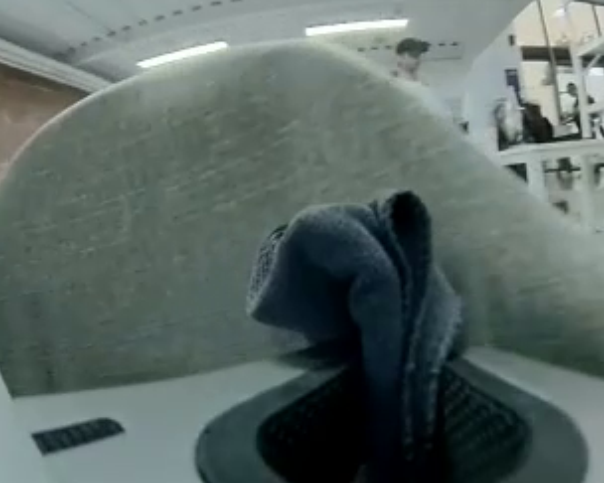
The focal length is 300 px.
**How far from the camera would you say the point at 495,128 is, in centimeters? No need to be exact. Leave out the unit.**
419

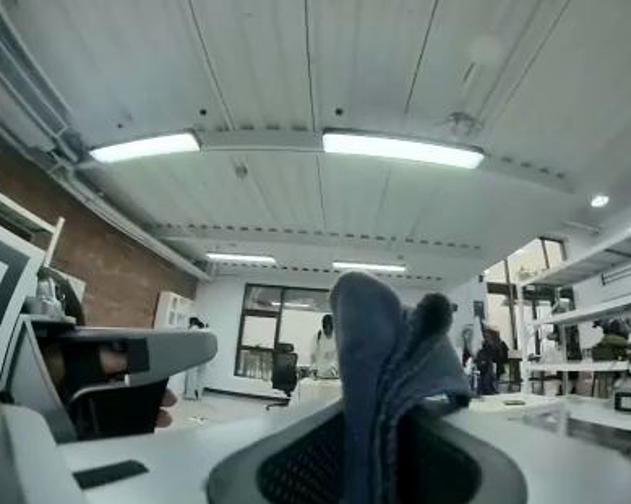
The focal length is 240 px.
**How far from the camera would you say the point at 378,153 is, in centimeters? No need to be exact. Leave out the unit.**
169

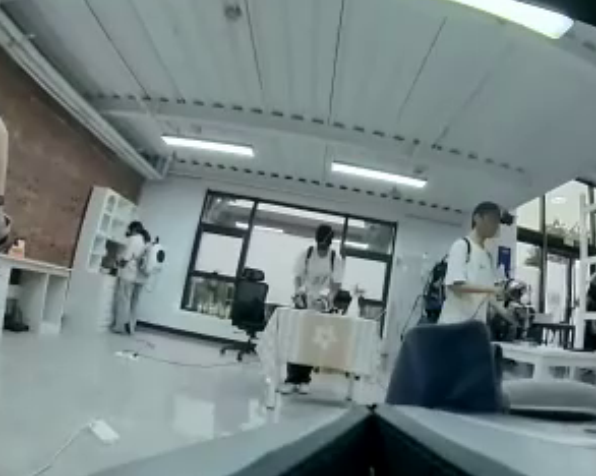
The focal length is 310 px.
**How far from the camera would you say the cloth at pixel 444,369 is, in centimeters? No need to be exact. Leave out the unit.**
13

